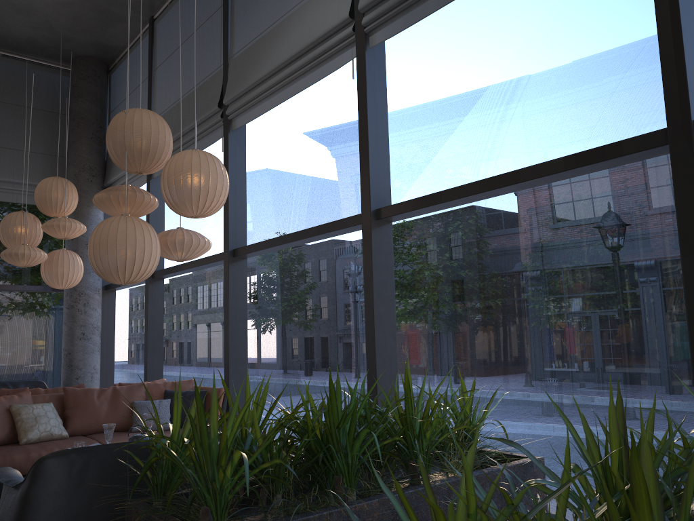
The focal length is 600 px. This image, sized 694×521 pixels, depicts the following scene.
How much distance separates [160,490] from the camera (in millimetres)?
2298

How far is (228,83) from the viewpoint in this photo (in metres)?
5.91

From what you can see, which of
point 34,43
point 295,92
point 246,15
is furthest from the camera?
point 34,43

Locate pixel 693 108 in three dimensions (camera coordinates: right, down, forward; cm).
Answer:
(148, -65, 257)

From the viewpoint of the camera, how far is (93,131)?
8.67 m

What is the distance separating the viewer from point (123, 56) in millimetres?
8743

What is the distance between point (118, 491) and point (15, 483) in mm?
447

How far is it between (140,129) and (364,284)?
1.91 m

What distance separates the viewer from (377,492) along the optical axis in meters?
2.68

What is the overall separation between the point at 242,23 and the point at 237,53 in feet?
0.94

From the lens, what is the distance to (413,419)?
269 centimetres

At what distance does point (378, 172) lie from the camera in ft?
13.8

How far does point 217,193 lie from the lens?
4.09 m

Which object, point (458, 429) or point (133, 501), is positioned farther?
point (458, 429)

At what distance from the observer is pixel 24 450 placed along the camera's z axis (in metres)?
4.51

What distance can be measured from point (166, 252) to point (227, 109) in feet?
6.69

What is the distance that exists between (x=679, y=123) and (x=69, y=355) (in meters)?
7.89

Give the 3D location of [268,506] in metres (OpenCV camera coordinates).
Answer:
(-0.34, 1.07, 2.61)

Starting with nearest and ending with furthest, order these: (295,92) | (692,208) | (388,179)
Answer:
1. (692,208)
2. (388,179)
3. (295,92)

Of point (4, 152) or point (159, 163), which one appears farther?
point (4, 152)

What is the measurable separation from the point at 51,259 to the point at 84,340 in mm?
1700

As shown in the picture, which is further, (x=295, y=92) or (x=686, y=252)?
(x=295, y=92)

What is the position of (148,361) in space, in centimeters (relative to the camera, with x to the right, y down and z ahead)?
(-237, 120, 720)
